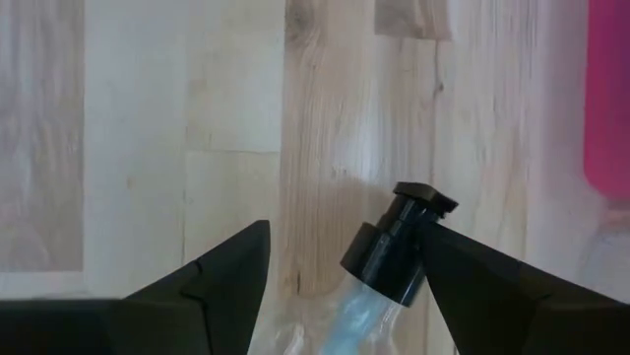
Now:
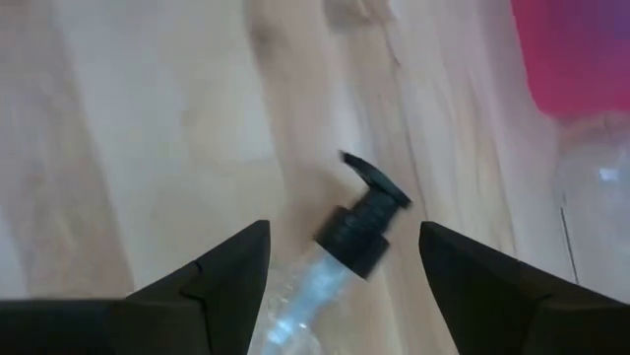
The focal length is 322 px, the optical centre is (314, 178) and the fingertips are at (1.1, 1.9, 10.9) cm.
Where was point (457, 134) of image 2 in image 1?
[487, 184]
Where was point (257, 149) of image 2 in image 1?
[263, 143]
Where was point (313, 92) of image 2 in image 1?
[340, 95]
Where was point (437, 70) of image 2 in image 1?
[484, 108]
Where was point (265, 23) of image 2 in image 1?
[305, 4]
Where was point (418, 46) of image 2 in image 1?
[470, 76]
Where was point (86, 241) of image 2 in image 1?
[46, 193]
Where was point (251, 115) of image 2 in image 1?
[265, 103]
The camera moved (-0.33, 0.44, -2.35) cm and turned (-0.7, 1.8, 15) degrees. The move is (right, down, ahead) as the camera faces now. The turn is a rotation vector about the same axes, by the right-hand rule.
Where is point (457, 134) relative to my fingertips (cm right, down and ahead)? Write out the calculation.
Same point in image 1: (487, 184)
Lens distortion: small
Corrected for the turn = (487, 184) rotated by (0.7, -1.8, -15) degrees = (470, 137)
Parallax in x = 470 - 457 = 13 px
Pixels from centre = 470 - 314 = 156 px
Depth = (focal length * move right - pixels from centre * move ahead) / parallax = (322 * (-0.33) - 156 * (-2.35)) / 13 = (-106.26 - (-366.6)) / 13 = 260.34 / 13 = 20.0 cm
Right of the camera = (x - centre x) * depth / focal length = (457 - 314) * 20.0 / 322 = 8.9 cm
Down from the camera = (y - centre y) * depth / focal length = (134 - 178) * 20.0 / 322 = -2.7 cm
From the fingertips = (right, down, depth) - fingertips = (8.9, -2.7, 20.0) - (1.1, 1.9, 10.9) = (7.8, -4.6, 9.1) cm
Is that point where the fingertips would close? no
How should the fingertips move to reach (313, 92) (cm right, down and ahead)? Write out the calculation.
Same point in image 1: (340, 95)
Lens distortion: small
Corrected for the turn = (340, 95) rotated by (0.7, -1.8, -15) degrees = (307, 88)
Parallax in x = 307 - 313 = -6 px, too small to triangulate
Estimated depth ≈ 18.8 cm
Right of the camera = (x - centre x) * depth / focal length = (313 - 314) * 18.8 / 322 = -0.1 cm
Down from the camera = (y - centre y) * depth / focal length = (92 - 178) * 18.8 / 322 = -5.0 cm
From the fingertips = (right, down, depth) - fingertips = (-0.1, -5.0, 18.8) - (1.1, 1.9, 10.9) = (-1.2, -6.9, 7.9) cm
Is that point where the fingertips would close? no
